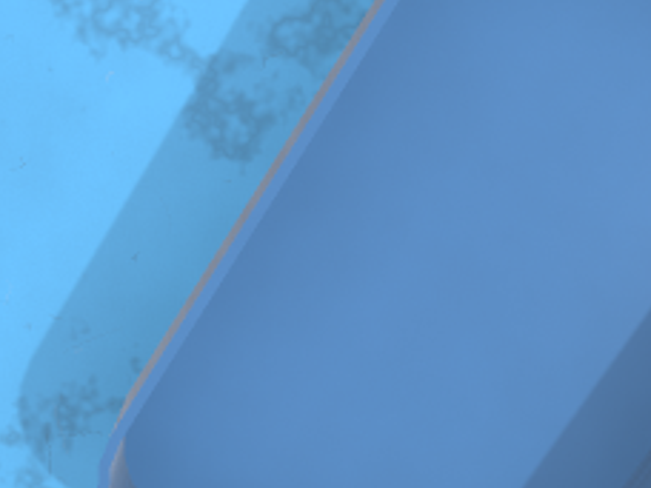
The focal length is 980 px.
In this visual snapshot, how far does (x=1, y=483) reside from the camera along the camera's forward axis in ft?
0.904

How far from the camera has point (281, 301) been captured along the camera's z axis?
26.3 cm

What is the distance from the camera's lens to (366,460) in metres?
0.274

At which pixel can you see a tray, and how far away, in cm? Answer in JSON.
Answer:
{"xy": [521, 249], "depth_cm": 26.2}

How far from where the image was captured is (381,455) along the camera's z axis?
0.274 meters
